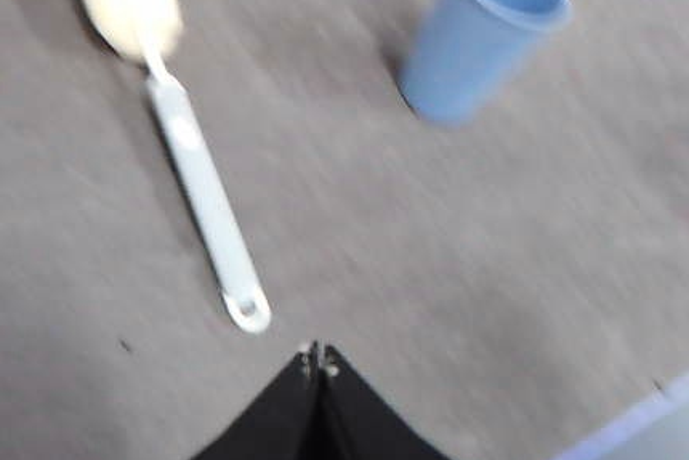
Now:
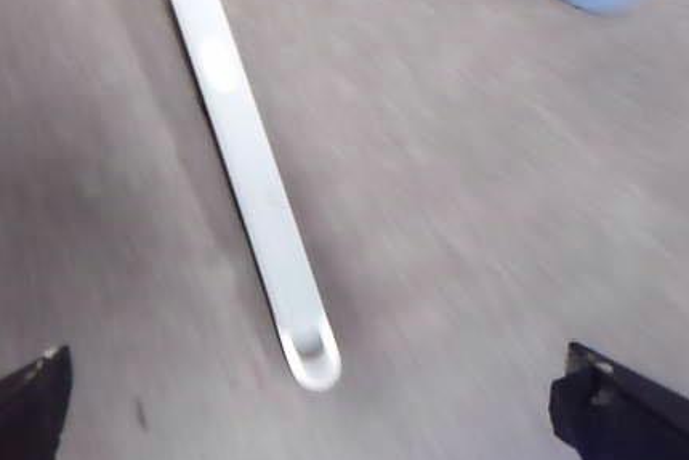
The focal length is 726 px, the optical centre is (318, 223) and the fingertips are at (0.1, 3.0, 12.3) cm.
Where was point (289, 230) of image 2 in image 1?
[234, 234]
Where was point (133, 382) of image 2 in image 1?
[121, 325]
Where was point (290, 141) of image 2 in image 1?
[233, 188]
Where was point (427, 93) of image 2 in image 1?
[327, 165]
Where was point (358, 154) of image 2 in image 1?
[280, 197]
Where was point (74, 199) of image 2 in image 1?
[79, 214]
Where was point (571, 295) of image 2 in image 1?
[432, 287]
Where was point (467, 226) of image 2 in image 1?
[357, 241]
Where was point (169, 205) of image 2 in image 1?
[146, 221]
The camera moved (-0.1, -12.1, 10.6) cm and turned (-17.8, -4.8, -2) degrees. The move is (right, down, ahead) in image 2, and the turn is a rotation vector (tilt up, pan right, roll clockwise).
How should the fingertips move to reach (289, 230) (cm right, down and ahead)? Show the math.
Same point in image 1: (234, 234)
Lens distortion: small
With the camera's turn undone = (234, 234) rotated by (17.8, 4.8, 2) degrees = (297, 1)
Shift in y = 1 - 230 = -229 px
Pixels from centre = 1 - 223 = -222 px
Depth = (focal length * move down - pixels from centre * move ahead) / shift = (726 * (-12.1) - (-222) * 10.6) / (-229) = (-8784.6 - (-2353.2)) / (-229) = -6431.4 / (-229) = 28.1 cm
Right of the camera = (x - centre x) * depth / focal length = (289 - 318) * 28.1 / 726 = -1.1 cm
Down from the camera = (y - centre y) * depth / focal length = (230 - 223) * 28.1 / 726 = 0.3 cm
Offset = (right, down, depth) - fingertips = (-1.1, 0.3, 28.1) - (0.1, 3.0, 12.3) = (-1.2, -2.7, 15.8) cm
Would the fingertips close on that exact spot? no
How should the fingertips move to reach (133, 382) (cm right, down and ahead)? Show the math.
Same point in image 1: (121, 325)
Lens distortion: small
With the camera's turn undone = (121, 325) rotated by (17.8, 4.8, 2) degrees = (185, 92)
Shift in y = 92 - 382 = -290 px
Pixels from centre = 92 - 223 = -131 px
Depth = (focal length * move down - pixels from centre * move ahead) / shift = (726 * (-12.1) - (-131) * 10.6) / (-290) = (-8784.6 - (-1388.6)) / (-290) = -7396 / (-290) = 25.5 cm
Right of the camera = (x - centre x) * depth / focal length = (133 - 318) * 25.5 / 726 = -6.5 cm
Down from the camera = (y - centre y) * depth / focal length = (382 - 223) * 25.5 / 726 = 5.6 cm
Offset = (right, down, depth) - fingertips = (-6.5, 5.6, 25.5) - (0.1, 3.0, 12.3) = (-6.6, 2.6, 13.2) cm
Would the fingertips close on that exact spot? no
